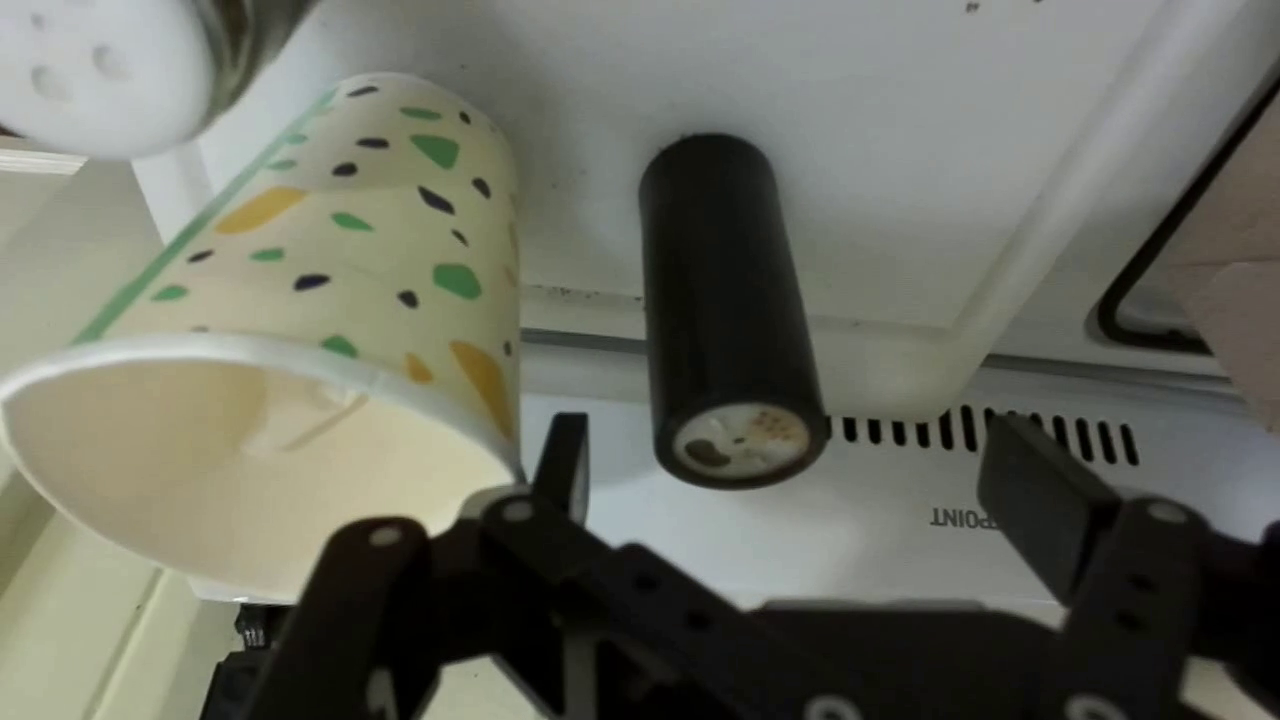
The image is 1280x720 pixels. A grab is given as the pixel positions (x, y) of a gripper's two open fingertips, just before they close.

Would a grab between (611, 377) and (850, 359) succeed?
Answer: Yes

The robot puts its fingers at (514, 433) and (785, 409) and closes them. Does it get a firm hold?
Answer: No

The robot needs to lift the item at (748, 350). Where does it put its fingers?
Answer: [[606, 357], [853, 326]]

